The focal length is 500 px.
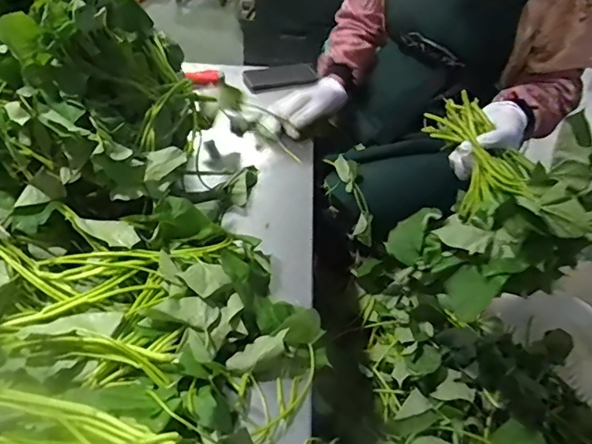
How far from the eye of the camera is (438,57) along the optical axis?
0.928m

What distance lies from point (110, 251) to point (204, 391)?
8.40 inches

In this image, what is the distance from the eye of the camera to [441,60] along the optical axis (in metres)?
0.933

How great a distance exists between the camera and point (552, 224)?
0.557 metres

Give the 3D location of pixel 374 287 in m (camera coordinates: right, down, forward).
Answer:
(0.137, 0.115, 0.889)

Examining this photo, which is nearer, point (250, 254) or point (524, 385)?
point (250, 254)

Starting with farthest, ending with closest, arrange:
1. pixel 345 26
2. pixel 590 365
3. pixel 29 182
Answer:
1. pixel 345 26
2. pixel 590 365
3. pixel 29 182

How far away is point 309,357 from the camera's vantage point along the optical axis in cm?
57.5

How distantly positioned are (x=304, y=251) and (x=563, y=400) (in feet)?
1.858

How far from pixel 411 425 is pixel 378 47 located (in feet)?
2.542

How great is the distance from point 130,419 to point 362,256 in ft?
1.860

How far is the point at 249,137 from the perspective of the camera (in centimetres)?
94.1

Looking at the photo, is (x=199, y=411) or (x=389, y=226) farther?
(x=389, y=226)

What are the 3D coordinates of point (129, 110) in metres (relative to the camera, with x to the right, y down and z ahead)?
(-0.223, -0.150, 0.656)

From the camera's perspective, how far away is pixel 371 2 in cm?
102.8

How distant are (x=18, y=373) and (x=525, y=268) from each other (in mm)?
535

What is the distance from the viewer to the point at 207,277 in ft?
1.795

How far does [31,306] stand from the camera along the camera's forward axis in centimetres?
55.7

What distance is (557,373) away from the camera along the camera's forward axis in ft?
3.122

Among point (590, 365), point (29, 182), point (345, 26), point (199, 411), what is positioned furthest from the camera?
point (345, 26)

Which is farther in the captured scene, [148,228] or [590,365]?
[590,365]

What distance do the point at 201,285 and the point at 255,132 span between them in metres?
0.470

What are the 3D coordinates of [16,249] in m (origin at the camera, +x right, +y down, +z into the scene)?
(-0.326, 0.032, 0.561)
